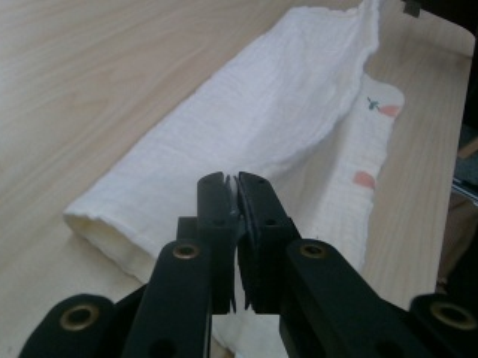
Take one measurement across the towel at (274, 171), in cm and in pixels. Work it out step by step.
Real span ~ 16.4 cm
Edge pixels: (200, 86), (358, 267)
Span in the image = sqrt((358 - 200)**2 + (267 - 86)**2) = 240 px
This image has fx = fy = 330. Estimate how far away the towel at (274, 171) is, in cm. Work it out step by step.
Depth = focal length * real span / span in the image = 330 * 16.4 / 240 = 22.5 cm
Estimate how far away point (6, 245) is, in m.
0.160
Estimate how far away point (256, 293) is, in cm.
7.8
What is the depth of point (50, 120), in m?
0.211
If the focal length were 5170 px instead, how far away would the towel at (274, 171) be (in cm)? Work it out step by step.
Depth = focal length * real span / span in the image = 5170 * 16.4 / 240 = 353.3 cm
